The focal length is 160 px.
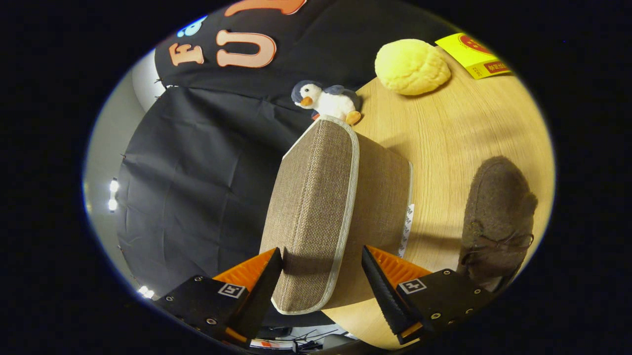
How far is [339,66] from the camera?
479 mm

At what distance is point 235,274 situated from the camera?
0.087 meters

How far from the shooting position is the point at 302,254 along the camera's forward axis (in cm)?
12.9

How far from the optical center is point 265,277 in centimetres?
9.5

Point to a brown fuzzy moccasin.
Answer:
(496, 217)

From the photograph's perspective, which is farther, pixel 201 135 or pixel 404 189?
pixel 201 135

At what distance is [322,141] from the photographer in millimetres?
156

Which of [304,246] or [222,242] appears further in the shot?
[222,242]

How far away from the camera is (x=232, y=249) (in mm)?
757

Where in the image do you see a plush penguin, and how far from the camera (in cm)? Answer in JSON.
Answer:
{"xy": [326, 101], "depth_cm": 39.9}

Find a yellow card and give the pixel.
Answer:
(474, 54)

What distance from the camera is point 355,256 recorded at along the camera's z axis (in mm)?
164

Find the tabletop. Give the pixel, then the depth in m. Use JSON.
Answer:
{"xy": [444, 147], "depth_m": 0.190}

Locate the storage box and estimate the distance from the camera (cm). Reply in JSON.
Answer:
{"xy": [335, 207], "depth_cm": 14.9}

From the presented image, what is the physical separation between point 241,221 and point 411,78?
96.0 centimetres

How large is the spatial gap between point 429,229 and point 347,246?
12.7cm

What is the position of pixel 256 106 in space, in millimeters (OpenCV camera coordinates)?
(-384, -532, 808)

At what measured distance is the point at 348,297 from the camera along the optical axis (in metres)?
0.153

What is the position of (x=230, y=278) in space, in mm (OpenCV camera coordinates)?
(-63, 75, 81)

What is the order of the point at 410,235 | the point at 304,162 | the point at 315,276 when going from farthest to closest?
the point at 410,235, the point at 304,162, the point at 315,276

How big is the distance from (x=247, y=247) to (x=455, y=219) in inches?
37.10

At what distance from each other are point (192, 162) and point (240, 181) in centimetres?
34.0
